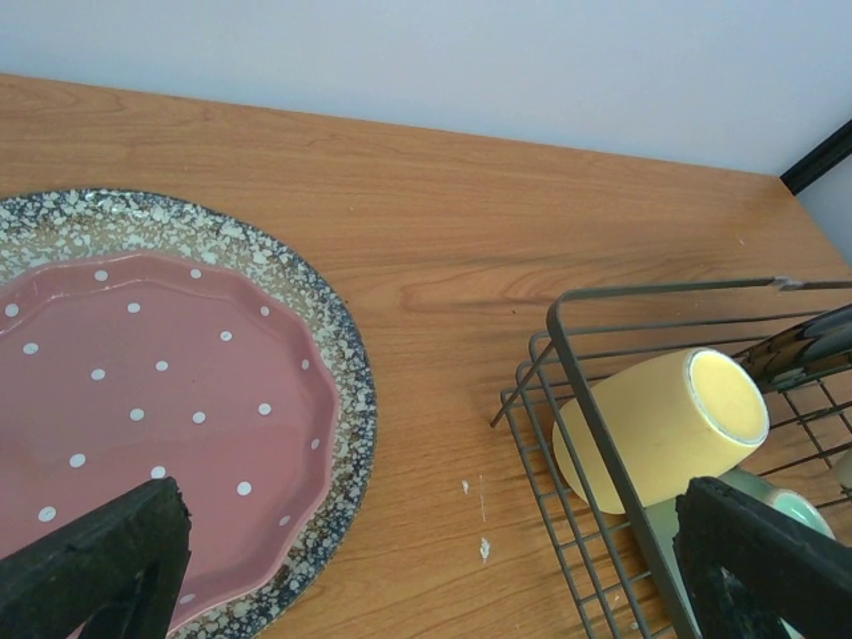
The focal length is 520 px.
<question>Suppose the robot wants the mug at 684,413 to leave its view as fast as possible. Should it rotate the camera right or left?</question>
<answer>Left.</answer>
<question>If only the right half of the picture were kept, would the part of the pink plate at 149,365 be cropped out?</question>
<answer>Yes.</answer>
